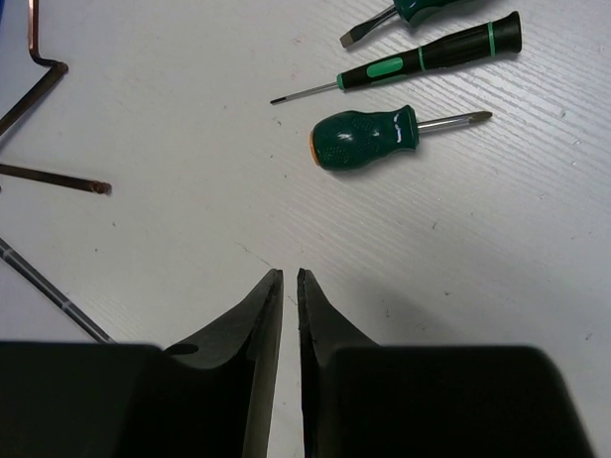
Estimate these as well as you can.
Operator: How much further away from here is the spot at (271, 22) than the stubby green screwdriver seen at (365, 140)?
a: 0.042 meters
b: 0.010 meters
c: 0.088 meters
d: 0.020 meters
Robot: a
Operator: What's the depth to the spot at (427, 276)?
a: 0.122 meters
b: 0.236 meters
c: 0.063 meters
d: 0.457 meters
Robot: b
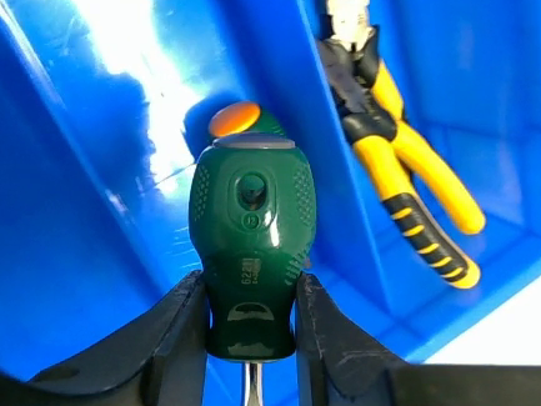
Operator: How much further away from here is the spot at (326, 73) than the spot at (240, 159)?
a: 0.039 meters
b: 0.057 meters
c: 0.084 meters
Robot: c
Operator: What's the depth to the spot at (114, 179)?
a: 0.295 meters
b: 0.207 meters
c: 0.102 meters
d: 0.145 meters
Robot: b
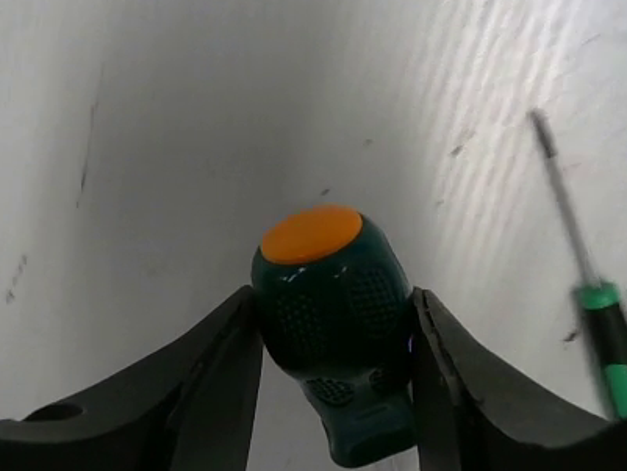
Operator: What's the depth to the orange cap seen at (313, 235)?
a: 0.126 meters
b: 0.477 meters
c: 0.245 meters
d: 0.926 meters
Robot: a
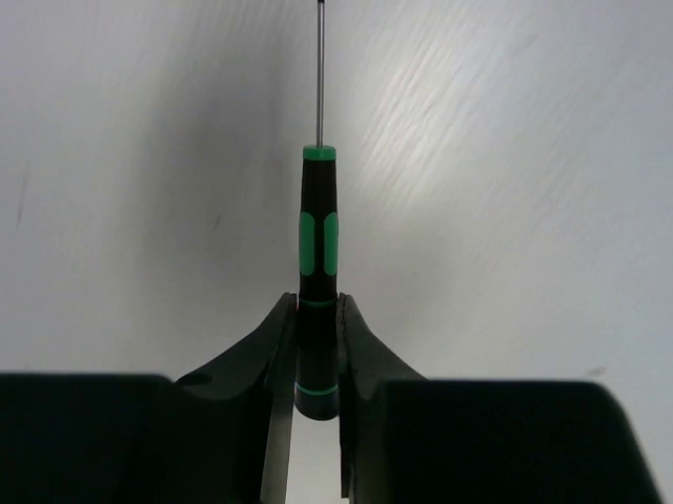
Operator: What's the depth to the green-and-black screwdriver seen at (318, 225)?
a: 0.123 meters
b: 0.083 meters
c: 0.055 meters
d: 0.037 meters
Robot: a
